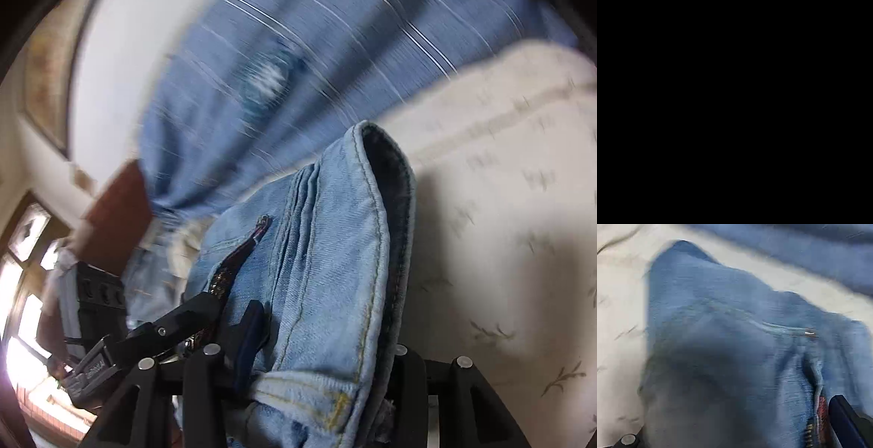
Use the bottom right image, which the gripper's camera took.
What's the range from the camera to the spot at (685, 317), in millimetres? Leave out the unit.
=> 136
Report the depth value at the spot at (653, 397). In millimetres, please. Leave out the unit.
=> 108
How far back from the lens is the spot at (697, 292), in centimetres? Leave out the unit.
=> 14.6
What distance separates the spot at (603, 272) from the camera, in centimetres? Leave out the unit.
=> 17.8
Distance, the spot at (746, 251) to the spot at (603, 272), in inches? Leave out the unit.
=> 8.2
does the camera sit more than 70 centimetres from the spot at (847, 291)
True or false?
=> false
